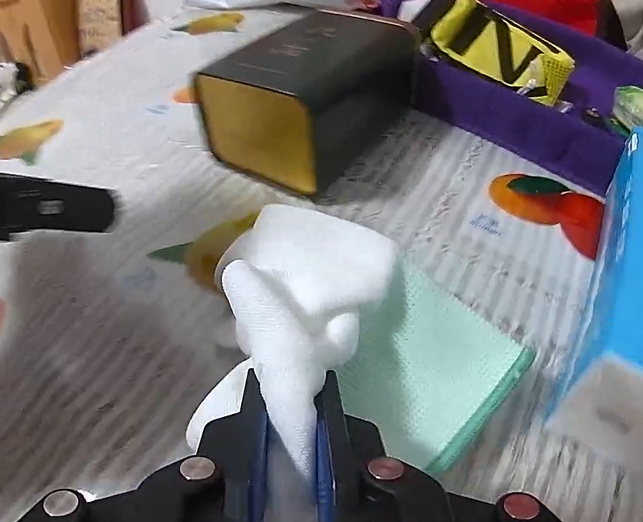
Tell me how far into the scene the spot at pixel column 363, row 287 sits, measured from the camera.
[a] 5.4 in [b] 7.9 in
a
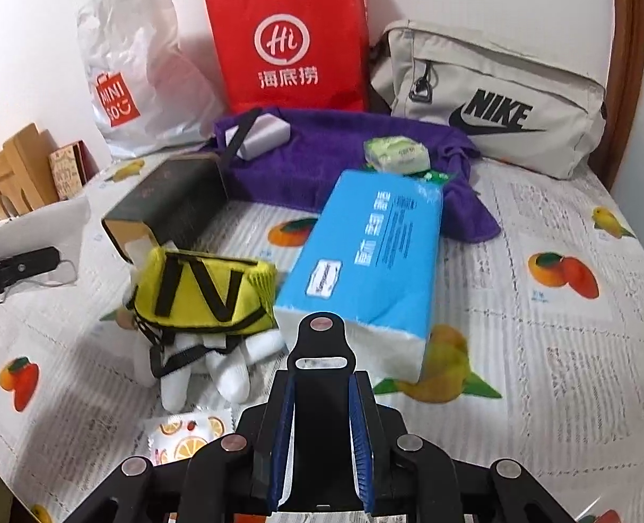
Tell me how far into the scene the spot at pixel column 443, row 34 sits, measured from the camera.
[a] 6.3 in [b] 28.3 in [c] 13.4 in [d] 3.0 in
c
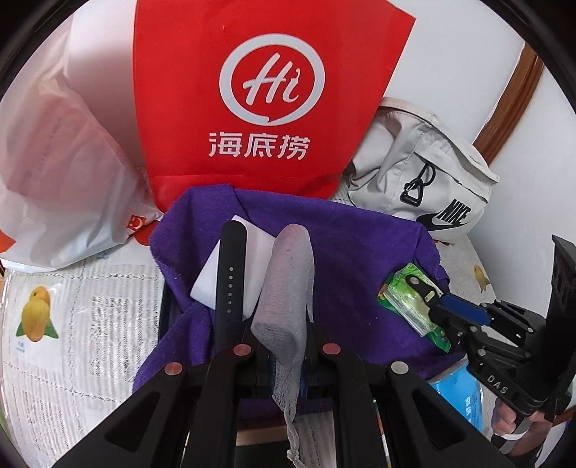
Tell me how far into the scene the spot at pixel column 193, row 87 sits, measured from the camera.
[a] 4.9 in [b] 2.7 in
a
